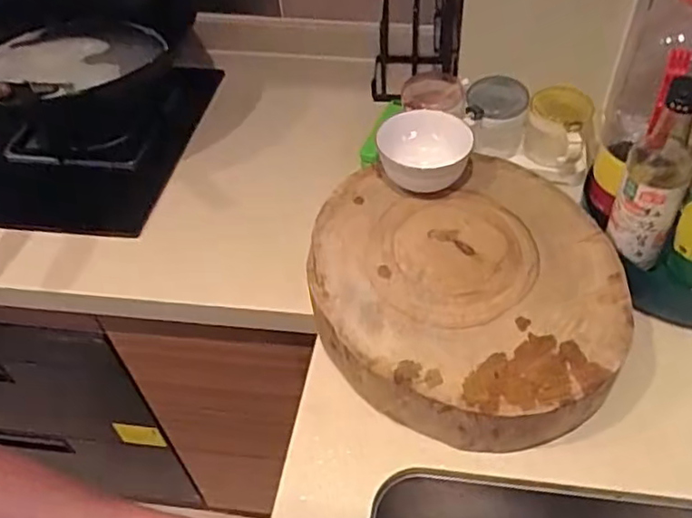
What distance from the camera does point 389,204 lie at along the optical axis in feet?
2.335

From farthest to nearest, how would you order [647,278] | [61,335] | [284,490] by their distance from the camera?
[61,335], [647,278], [284,490]

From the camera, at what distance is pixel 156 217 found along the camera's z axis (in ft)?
2.710

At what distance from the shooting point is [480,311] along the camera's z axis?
61.1cm

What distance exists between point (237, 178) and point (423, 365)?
1.294 ft

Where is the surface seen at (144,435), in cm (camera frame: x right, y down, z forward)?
(-33.4, 29.4, 105.5)

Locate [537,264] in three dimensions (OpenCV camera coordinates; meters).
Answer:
(0.204, 0.006, 0.643)

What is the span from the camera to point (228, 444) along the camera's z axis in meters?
1.026

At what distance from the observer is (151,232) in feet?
2.659

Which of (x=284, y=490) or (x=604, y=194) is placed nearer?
(x=284, y=490)

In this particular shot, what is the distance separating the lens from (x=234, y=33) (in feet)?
3.386

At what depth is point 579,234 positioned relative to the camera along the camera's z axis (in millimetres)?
670

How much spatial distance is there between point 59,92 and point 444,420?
59.3 cm

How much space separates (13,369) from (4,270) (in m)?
0.268

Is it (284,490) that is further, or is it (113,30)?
(113,30)

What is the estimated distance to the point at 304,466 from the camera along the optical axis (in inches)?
23.97

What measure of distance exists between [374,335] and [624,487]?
0.275m

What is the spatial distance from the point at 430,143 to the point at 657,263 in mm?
290

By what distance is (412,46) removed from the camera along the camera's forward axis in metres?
0.993

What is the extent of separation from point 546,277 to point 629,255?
108mm

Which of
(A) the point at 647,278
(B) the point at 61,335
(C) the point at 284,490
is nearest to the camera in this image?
(C) the point at 284,490

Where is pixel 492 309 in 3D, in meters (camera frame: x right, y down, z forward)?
(0.147, 0.050, 0.609)

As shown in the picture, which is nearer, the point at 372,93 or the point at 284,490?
the point at 284,490
